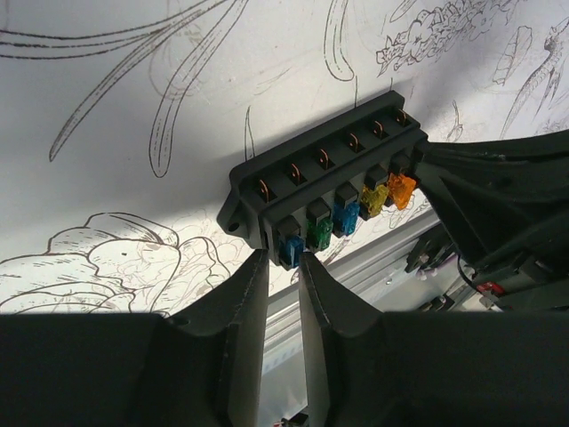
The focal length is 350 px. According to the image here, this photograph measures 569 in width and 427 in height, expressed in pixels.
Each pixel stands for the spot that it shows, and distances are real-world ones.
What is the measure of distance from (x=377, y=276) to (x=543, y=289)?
0.811 ft

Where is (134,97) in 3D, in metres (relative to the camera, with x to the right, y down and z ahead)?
(-0.043, -0.033, 0.098)

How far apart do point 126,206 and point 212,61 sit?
0.058 m

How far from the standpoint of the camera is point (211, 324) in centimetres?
7.2

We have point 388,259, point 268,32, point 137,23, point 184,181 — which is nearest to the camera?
point 137,23

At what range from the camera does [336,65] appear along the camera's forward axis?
13.7cm

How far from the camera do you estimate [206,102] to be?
0.113 meters

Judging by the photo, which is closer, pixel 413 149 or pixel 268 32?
pixel 268 32

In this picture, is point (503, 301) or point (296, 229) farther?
point (503, 301)

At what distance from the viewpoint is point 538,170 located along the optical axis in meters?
0.137

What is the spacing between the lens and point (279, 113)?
136 mm

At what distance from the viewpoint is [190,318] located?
0.075 meters

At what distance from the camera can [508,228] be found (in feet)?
0.565

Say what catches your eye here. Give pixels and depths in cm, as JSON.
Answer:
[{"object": "end blue fuse", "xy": [292, 249], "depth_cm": 13.9}]

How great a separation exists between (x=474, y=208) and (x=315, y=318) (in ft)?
0.461

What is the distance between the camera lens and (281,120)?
13.9 cm

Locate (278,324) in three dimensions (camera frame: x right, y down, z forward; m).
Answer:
(-0.005, 0.094, 0.299)

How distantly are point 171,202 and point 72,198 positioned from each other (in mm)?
34
